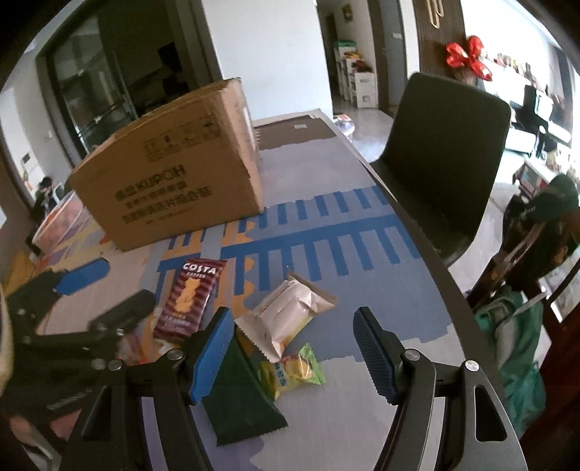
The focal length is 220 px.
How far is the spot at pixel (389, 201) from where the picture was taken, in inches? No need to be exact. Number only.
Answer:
9
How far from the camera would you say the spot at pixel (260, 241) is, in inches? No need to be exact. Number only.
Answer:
9
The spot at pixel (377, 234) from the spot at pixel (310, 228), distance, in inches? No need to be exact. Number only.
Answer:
3
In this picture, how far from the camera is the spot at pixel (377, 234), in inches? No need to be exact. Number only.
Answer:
8
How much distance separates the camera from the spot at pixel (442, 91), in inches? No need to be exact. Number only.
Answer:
15
